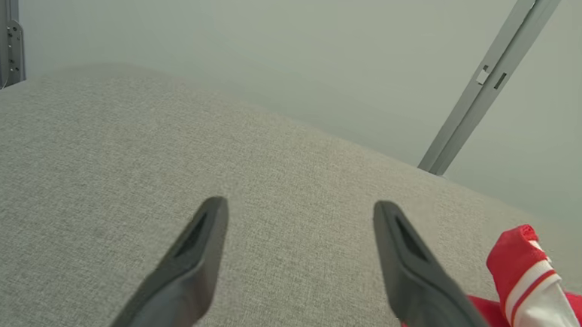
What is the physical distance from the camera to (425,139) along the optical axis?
78.8cm

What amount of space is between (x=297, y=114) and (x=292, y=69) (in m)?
0.093

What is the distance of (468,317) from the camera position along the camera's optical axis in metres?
0.070

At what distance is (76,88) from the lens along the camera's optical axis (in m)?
0.376

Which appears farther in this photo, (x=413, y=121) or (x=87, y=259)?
(x=413, y=121)

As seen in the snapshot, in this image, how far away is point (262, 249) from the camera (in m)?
0.267

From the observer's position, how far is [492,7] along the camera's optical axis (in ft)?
2.132

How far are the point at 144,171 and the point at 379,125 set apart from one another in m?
0.571

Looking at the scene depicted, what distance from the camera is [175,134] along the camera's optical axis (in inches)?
13.99

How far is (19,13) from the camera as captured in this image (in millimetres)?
690

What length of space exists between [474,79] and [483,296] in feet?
1.774

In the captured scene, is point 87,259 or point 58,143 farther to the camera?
point 58,143

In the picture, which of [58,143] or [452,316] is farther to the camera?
[58,143]

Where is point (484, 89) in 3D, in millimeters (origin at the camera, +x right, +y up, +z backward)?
(380, 145, -730)

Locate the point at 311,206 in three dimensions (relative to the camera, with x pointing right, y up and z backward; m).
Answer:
(0.019, -0.039, -0.329)

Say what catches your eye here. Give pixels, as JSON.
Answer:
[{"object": "garment", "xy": [530, 286]}]

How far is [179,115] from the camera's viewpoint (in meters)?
0.393

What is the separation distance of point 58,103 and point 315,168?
0.841 ft
